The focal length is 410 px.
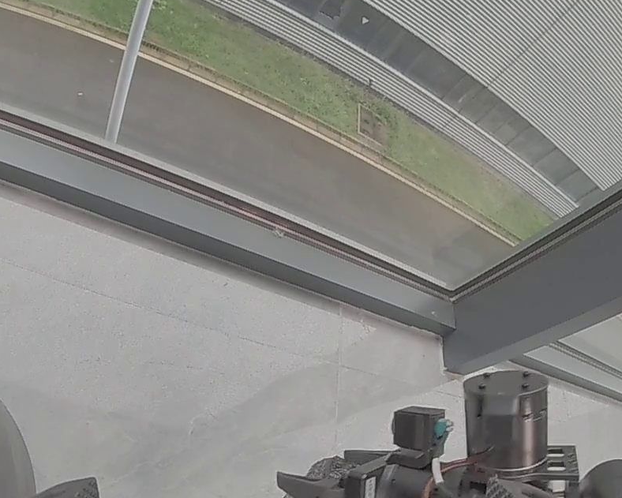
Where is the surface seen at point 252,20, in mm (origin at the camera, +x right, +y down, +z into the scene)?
(-63, -261, 436)

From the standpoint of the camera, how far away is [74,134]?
56.1cm

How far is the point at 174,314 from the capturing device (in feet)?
1.866

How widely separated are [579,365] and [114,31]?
1306 millimetres

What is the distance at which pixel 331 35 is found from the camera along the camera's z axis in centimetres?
44.9

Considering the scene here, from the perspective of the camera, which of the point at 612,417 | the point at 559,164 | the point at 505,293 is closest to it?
the point at 559,164

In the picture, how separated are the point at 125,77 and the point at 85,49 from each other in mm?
65

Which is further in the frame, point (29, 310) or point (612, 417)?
point (612, 417)

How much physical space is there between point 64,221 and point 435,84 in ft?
1.795

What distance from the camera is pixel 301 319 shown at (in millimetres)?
679

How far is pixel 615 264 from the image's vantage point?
21.58 inches

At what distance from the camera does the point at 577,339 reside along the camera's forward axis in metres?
0.997

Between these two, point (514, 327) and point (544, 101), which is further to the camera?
point (514, 327)

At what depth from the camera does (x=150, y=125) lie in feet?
1.812

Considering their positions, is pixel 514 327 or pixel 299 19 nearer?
pixel 299 19

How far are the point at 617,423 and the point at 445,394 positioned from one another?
35.82 inches

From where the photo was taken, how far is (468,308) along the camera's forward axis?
2.563 feet

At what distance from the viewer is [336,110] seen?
0.531 meters

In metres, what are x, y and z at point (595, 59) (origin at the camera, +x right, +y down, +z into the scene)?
(0.350, -0.238, 0.429)

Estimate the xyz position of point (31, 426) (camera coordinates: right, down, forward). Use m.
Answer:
(-0.334, 0.208, 0.398)

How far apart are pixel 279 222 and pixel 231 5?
361mm

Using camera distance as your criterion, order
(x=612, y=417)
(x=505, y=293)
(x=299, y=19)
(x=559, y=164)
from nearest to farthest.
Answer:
(x=299, y=19) → (x=559, y=164) → (x=505, y=293) → (x=612, y=417)

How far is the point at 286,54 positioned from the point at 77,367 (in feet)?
1.538
